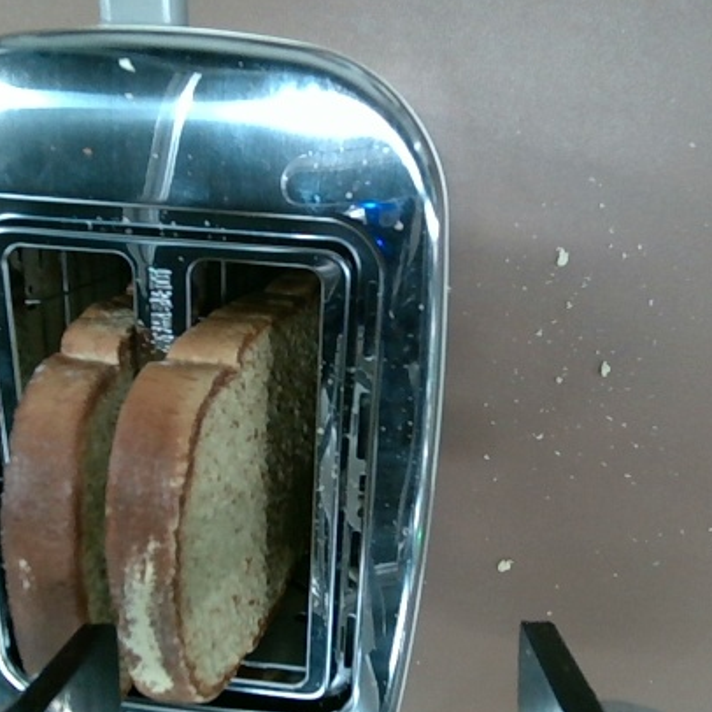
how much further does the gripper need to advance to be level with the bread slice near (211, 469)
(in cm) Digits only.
0.7

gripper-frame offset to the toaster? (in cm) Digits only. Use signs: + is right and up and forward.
(-3.5, 11.5, 1.6)

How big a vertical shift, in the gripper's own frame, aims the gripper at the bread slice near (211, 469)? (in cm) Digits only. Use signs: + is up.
4.0

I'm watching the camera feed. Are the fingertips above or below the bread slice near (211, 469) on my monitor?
below

